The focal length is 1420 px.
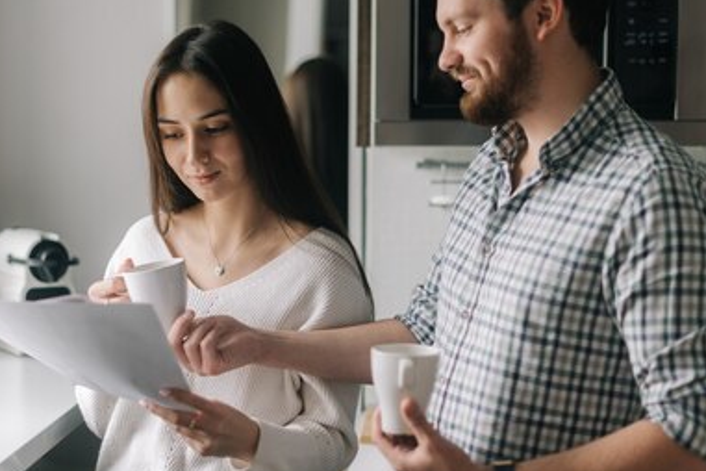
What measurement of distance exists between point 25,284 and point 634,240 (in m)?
1.71

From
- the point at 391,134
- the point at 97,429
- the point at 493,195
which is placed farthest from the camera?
the point at 391,134

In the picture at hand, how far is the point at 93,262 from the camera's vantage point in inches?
129

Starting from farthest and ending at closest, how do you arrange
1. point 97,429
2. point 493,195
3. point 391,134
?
point 391,134 → point 97,429 → point 493,195

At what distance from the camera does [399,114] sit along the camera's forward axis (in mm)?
2771

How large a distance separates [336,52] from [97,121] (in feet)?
1.93

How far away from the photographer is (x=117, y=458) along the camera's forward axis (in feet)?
7.27

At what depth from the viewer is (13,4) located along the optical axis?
128 inches

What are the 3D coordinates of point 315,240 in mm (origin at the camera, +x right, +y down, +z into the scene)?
(-58, 7, 2206)

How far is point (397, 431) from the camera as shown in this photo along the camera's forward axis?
161 cm

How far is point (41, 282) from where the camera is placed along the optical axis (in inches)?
116

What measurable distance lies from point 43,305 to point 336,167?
146 centimetres

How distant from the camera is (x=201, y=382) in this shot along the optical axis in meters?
2.14

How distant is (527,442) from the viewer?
5.53 feet

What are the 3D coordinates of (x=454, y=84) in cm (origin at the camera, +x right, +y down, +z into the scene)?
(19, -29, 275)

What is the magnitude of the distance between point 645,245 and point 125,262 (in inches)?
34.0

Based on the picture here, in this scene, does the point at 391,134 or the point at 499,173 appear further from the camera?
the point at 391,134

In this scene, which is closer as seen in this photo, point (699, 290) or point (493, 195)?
point (699, 290)

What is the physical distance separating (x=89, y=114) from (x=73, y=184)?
17cm

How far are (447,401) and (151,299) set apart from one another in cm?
43

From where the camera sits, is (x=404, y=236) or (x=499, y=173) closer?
(x=499, y=173)

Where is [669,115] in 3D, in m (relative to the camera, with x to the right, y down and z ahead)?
(0.61, -0.23, 2.78)

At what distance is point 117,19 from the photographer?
127 inches
